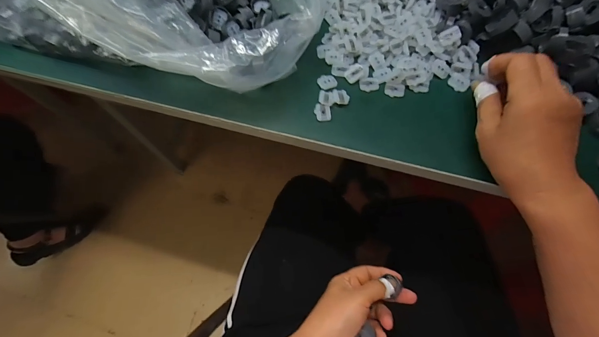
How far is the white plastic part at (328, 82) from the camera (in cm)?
33.9
